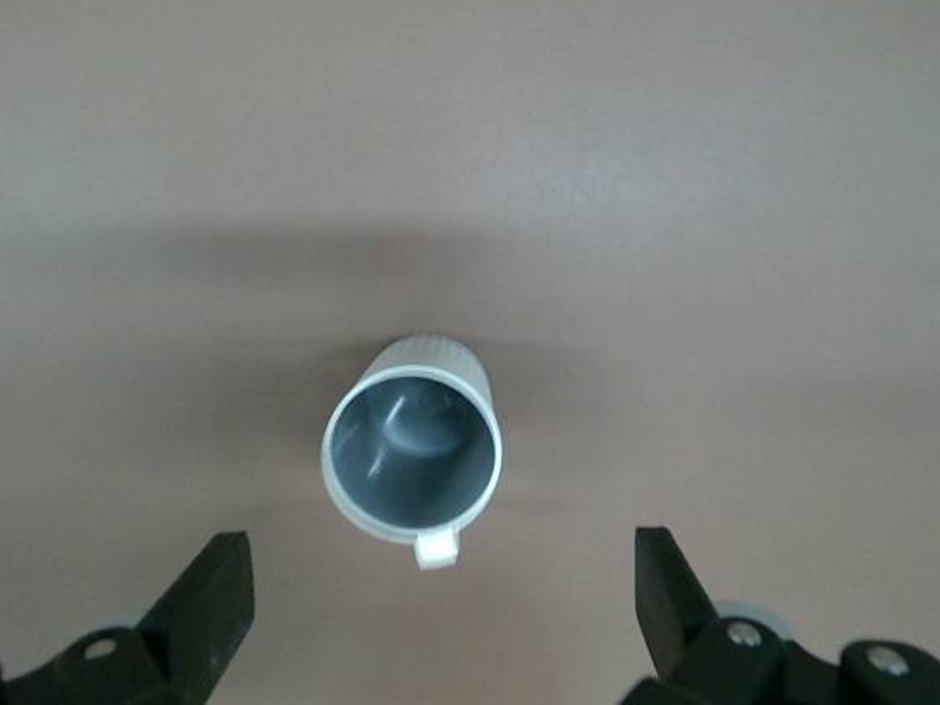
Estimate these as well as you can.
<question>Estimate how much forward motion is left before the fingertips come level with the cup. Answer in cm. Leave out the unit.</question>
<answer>21.7</answer>
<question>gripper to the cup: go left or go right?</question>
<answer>left</answer>
